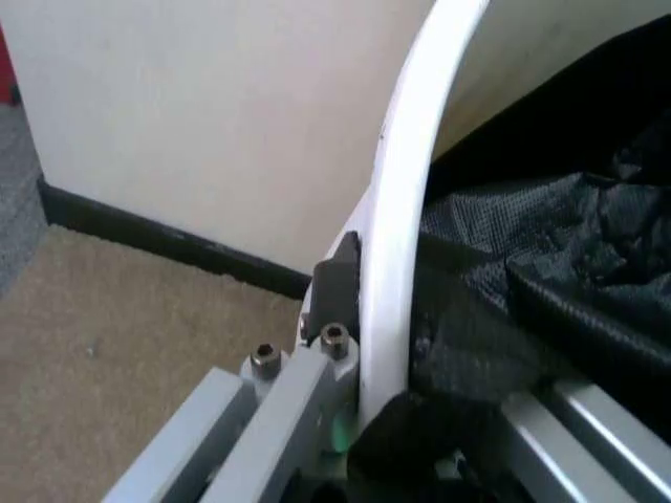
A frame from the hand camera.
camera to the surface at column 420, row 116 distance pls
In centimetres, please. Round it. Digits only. 8
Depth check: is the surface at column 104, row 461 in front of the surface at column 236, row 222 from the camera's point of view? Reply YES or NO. YES
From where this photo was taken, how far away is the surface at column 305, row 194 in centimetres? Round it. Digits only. 46
